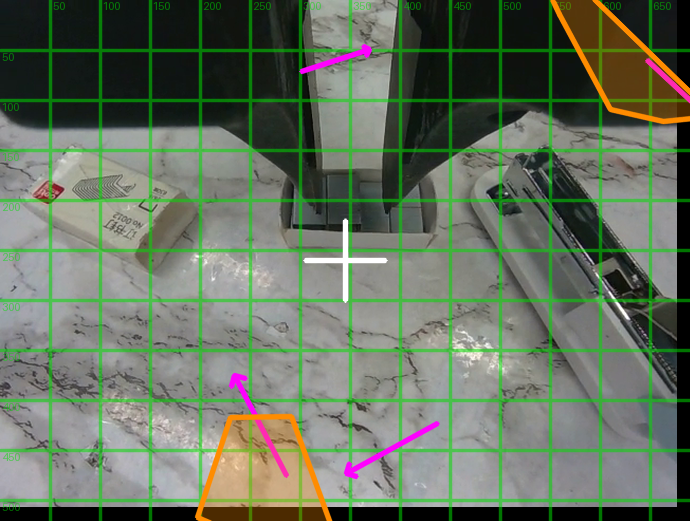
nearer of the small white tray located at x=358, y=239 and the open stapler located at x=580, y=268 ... The open stapler.
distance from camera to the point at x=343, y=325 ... 14.8 centimetres.
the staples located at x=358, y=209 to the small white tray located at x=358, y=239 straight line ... 1.1 centimetres.
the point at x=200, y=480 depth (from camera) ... 12.7 centimetres.
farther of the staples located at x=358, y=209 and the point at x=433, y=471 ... The staples located at x=358, y=209.
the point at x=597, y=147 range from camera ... 18.4 centimetres.
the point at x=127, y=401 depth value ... 13.7 centimetres.
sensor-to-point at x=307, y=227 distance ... 15.3 centimetres.
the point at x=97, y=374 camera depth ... 14.1 centimetres.
